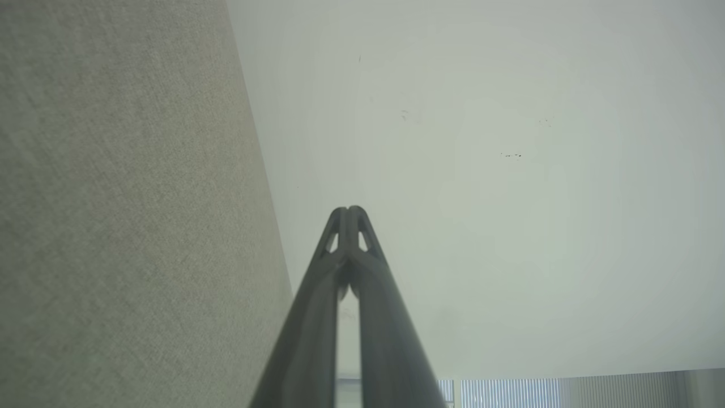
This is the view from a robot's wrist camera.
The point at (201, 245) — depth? 23.4 centimetres
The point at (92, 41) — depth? 13.8 centimetres
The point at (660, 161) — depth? 66.2 centimetres
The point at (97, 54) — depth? 14.2 centimetres
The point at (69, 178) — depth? 12.9 centimetres
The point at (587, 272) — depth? 82.9 centimetres
